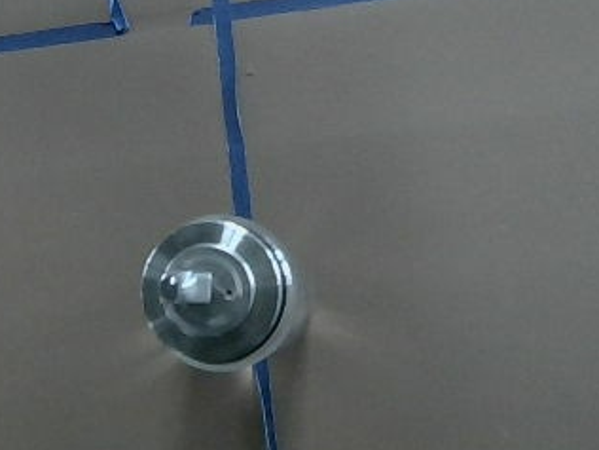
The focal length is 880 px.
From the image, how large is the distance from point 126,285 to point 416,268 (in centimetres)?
15.7

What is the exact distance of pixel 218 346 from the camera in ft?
1.060

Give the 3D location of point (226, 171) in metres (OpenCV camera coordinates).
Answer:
(-0.040, -0.029, 0.484)

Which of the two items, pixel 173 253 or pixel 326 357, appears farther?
pixel 326 357

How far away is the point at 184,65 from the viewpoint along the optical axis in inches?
19.24

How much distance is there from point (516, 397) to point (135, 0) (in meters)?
0.299

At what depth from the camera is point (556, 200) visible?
1.572 feet

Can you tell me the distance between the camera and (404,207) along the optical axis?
0.480 metres

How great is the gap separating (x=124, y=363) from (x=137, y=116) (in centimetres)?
13.6

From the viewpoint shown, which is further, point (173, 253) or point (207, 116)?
point (207, 116)

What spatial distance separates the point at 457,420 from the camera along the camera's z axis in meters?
0.472

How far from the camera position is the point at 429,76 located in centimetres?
48.5

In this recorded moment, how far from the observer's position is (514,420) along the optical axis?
0.471 meters

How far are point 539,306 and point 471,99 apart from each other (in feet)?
0.376

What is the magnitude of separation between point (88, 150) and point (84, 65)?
1.97 inches

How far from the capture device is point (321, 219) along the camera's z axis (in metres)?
0.481

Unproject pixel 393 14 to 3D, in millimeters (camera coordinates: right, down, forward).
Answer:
(52, -118, 488)

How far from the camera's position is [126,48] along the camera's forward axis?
0.490 meters

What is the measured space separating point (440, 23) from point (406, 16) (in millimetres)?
19

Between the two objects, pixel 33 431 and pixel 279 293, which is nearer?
pixel 279 293

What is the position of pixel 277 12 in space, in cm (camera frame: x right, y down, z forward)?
(-1.2, -12.0, 49.0)
